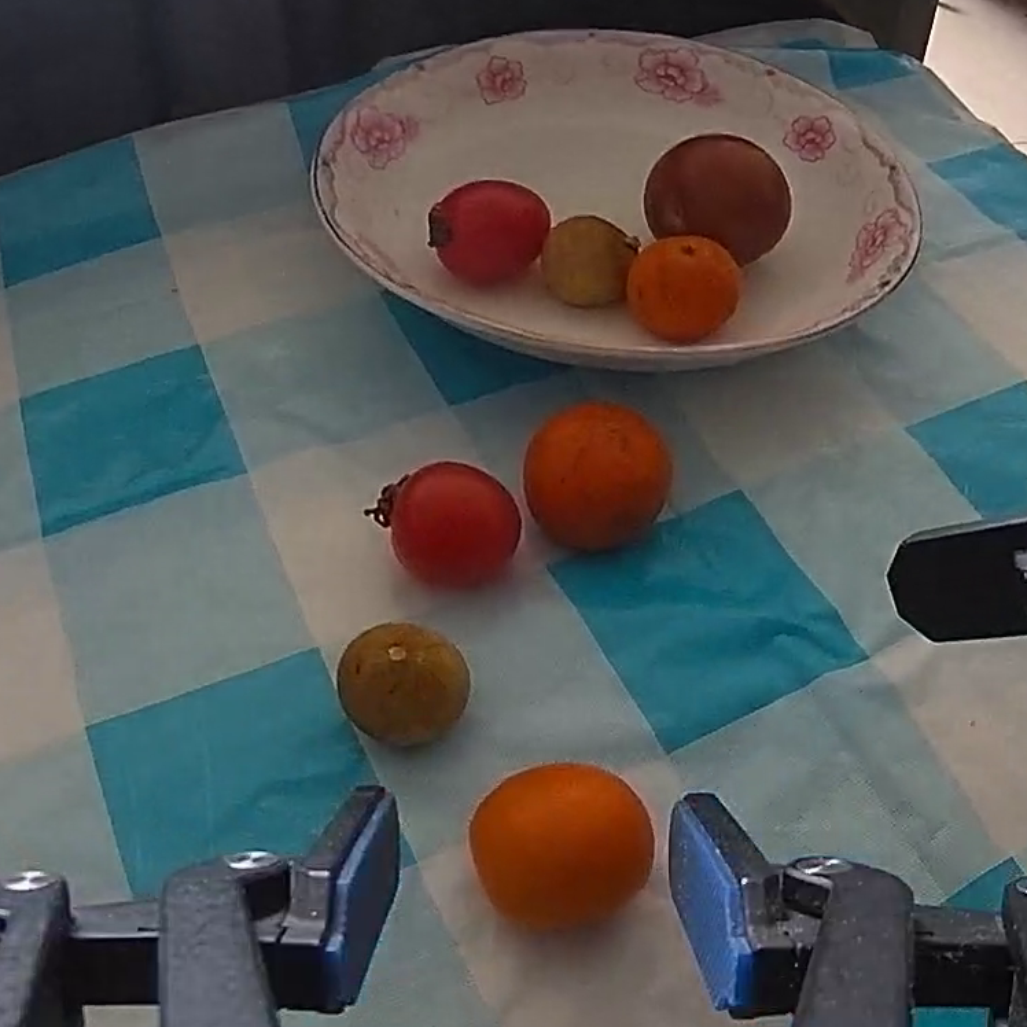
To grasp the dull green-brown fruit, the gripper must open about 3 cm.
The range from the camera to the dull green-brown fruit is 20 cm.
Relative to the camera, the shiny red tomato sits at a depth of 22 cm.
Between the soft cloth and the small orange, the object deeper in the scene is the soft cloth.
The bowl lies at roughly 29 cm from the camera.
